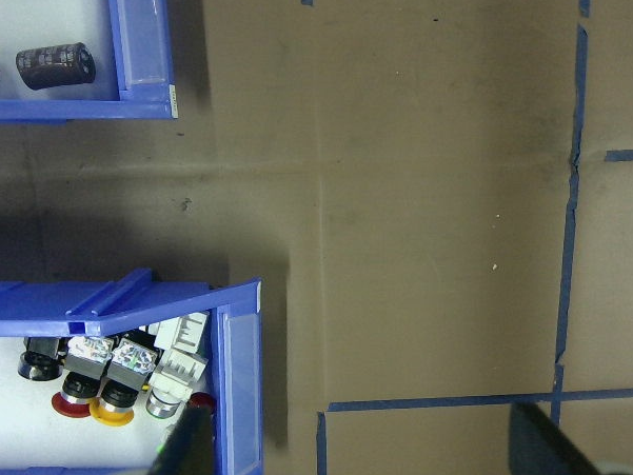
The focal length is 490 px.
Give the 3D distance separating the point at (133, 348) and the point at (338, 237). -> 19.9 cm.
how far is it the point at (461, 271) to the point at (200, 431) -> 36.8 cm.
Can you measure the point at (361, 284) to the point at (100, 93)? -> 27.8 cm.
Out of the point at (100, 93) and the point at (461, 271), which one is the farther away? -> The point at (461, 271).
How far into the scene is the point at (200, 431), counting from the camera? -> 13.3 cm.
